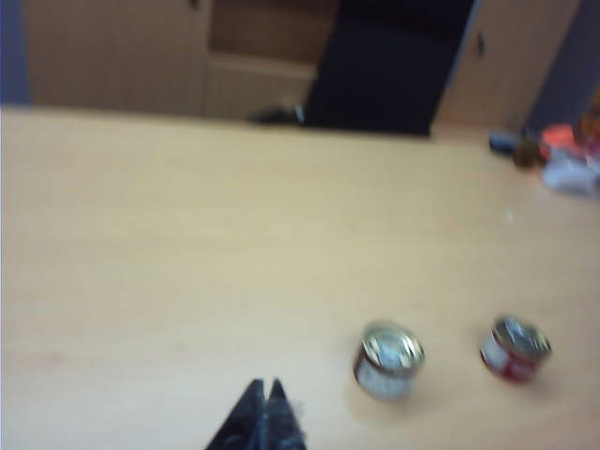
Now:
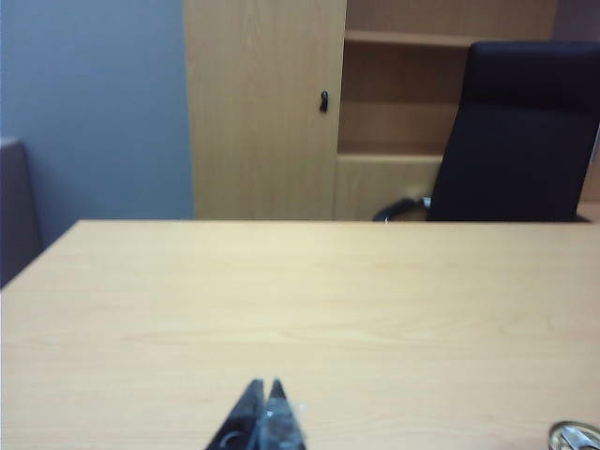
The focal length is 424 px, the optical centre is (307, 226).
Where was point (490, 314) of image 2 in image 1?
[345, 216]
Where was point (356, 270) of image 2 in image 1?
[221, 172]
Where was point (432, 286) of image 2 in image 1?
[295, 190]
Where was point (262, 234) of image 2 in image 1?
[113, 130]
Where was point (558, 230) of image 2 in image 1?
[411, 144]
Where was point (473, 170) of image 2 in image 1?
[345, 83]
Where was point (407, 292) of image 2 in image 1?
[271, 195]
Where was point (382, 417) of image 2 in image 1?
[235, 308]
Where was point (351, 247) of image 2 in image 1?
[216, 149]
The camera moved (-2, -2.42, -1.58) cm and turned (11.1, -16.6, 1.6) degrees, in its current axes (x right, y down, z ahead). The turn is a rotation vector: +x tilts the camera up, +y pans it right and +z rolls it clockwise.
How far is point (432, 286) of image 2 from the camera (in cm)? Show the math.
Match in image 1: (295, 190)
Lens distortion: small
Without the rotation = (295, 190) rotated by (-11.1, 16.6, -1.6) degrees = (421, 272)
Shift in y = 272 - 286 = -14 px
Pixels from centre = 272 - 226 = 46 px
Depth = (focal length * move down - pixels from centre * move ahead) / shift = (424 * (-2.42) - 46 * (-1.58)) / (-14) = (-1026.08 - (-72.68)) / (-14) = -953.4 / (-14) = 68.1 cm
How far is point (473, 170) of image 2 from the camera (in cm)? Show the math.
Match in image 1: (345, 83)
Lens distortion: small
Without the rotation = (345, 83) rotated by (-11.1, 16.6, -1.6) degrees = (468, 161)
Shift in y = 161 - 170 = -9 px, too small to triangulate
Depth ≈ 147.2 cm
